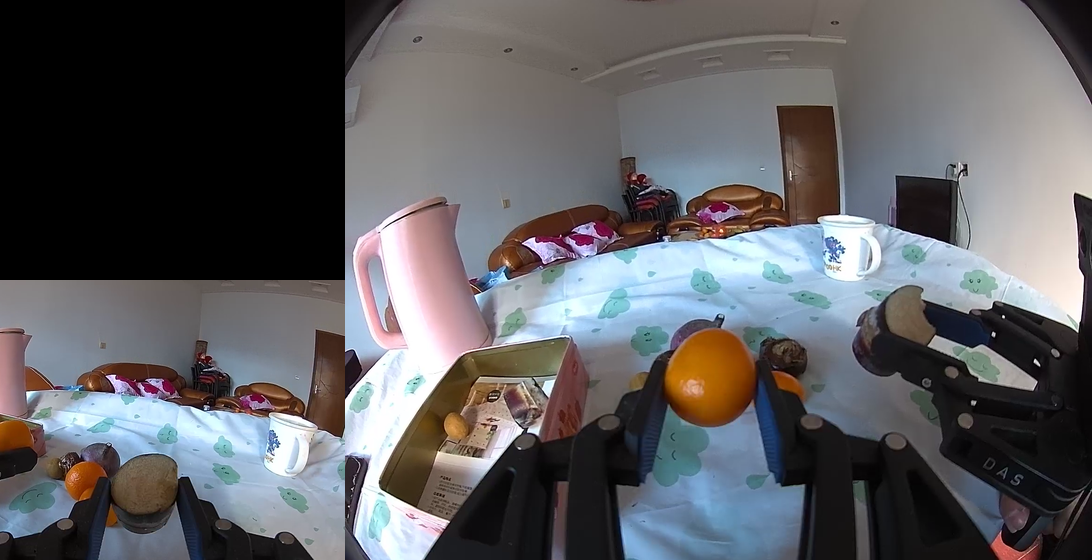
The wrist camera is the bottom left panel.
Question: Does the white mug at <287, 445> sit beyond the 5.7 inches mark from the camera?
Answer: yes

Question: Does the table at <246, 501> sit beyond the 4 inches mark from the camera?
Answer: yes

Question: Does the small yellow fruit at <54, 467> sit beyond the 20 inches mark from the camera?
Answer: no

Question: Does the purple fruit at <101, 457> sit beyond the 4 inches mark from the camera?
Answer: yes

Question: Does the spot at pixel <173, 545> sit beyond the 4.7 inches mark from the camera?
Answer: yes

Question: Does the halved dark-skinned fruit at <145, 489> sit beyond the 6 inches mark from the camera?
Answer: no

